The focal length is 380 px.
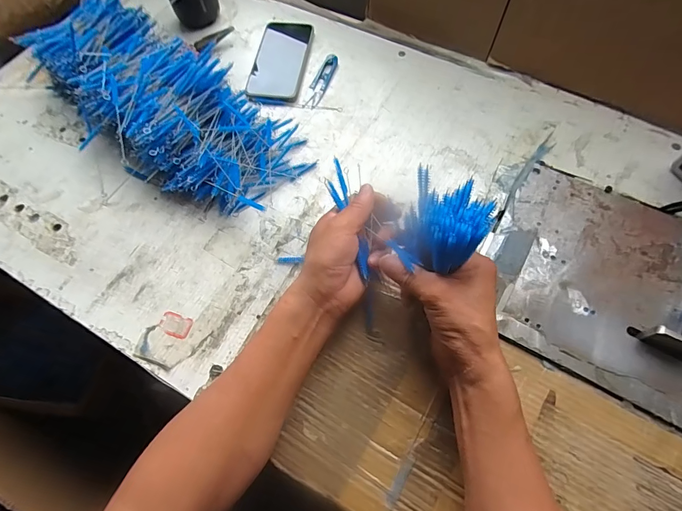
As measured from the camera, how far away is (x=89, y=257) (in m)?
0.463

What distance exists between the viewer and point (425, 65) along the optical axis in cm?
58.2

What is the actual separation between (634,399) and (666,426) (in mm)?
33

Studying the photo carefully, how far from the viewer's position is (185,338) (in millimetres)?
413

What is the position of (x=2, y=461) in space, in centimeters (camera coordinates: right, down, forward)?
(-70.6, 43.1, 78.9)

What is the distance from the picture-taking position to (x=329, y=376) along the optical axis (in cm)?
38.8

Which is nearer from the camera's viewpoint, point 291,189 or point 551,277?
point 551,277

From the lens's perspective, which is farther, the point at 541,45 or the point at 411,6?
the point at 411,6

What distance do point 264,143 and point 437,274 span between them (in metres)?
0.294

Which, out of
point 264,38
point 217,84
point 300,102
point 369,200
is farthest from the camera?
point 264,38

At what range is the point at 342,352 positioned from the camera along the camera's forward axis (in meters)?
0.397

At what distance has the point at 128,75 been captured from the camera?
1.658 ft

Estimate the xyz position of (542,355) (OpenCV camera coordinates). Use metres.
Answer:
(0.203, 0.100, 0.380)

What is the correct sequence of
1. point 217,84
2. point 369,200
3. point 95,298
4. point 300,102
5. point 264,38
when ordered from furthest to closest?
point 264,38 → point 300,102 → point 217,84 → point 95,298 → point 369,200

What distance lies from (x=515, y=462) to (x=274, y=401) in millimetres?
199

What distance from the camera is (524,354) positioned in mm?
384

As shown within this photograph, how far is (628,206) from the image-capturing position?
44.5cm

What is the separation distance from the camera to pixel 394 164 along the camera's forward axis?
504 mm

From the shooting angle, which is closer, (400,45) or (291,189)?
(291,189)

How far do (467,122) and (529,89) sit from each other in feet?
0.365

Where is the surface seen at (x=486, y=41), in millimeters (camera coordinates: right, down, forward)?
(216, -320, 563)

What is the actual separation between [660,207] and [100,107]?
2.321ft

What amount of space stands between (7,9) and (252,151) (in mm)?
545
